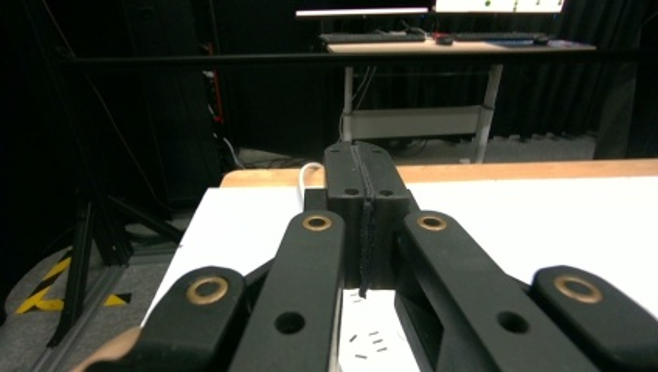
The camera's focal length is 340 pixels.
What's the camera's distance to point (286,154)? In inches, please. around 88.4 in
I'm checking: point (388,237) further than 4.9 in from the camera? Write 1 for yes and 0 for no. 0
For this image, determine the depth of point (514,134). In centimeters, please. around 271.2 cm
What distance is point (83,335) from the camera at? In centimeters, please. around 102.0 cm
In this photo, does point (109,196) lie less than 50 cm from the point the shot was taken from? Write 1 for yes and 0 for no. 0
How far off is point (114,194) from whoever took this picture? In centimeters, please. around 122.3 cm
